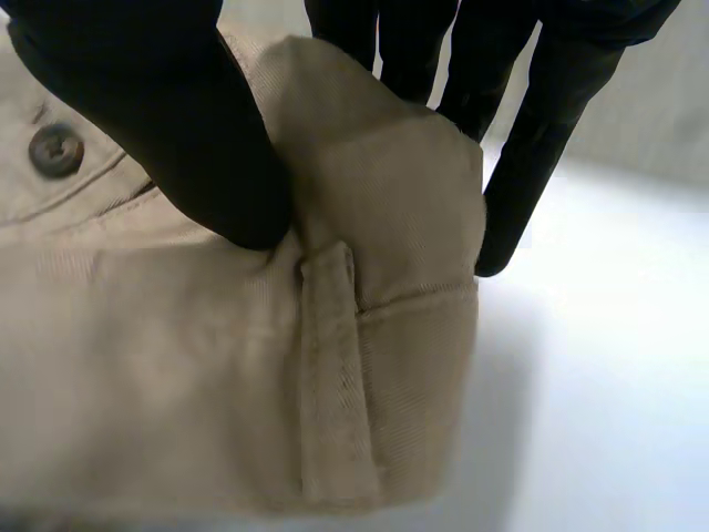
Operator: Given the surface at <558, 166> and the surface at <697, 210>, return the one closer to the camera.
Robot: surface at <697, 210>
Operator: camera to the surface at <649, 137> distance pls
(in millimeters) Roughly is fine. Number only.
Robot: 482
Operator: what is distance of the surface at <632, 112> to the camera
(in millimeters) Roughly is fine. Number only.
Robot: 482
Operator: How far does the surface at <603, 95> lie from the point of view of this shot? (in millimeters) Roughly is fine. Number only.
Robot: 491
